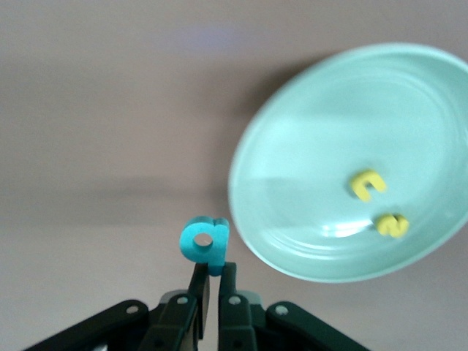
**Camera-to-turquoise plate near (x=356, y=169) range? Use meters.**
around 0.226 m

